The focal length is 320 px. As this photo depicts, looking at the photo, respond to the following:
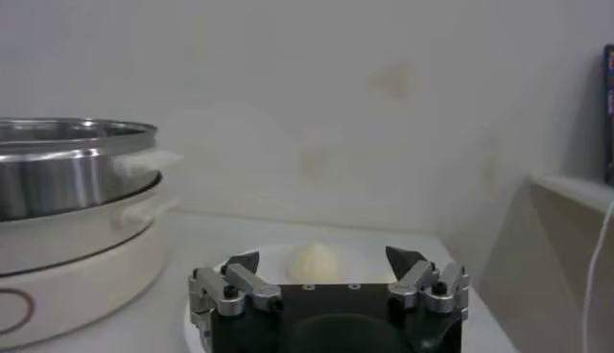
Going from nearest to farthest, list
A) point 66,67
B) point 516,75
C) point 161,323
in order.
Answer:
point 161,323, point 516,75, point 66,67

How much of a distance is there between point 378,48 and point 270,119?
0.26 meters

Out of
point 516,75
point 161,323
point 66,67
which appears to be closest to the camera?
point 161,323

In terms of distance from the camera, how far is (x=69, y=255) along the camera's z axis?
0.34m

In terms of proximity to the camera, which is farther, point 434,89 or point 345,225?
point 345,225

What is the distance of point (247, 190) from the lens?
0.72 metres

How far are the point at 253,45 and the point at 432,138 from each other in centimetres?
41.4

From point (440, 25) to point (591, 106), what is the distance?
0.35 m

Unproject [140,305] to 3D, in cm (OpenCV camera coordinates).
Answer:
(-22.6, 16.4, 41.9)

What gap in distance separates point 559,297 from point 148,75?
105.0 centimetres

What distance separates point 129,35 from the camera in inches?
25.93

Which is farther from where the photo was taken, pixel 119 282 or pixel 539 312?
pixel 539 312

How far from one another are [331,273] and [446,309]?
1.221 feet

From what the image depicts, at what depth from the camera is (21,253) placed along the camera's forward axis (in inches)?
12.10

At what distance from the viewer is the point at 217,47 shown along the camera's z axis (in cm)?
64.6

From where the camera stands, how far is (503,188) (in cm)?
67.7

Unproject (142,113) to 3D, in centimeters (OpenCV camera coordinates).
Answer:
(-37.0, -15.2, 69.6)

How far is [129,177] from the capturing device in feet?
1.24

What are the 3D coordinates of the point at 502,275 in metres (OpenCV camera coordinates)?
(0.445, 0.216, 0.725)

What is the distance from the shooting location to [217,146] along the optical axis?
2.286 ft

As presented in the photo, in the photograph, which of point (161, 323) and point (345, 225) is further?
point (345, 225)

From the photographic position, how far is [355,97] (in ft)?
2.13

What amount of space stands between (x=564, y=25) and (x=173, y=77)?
78.3 centimetres
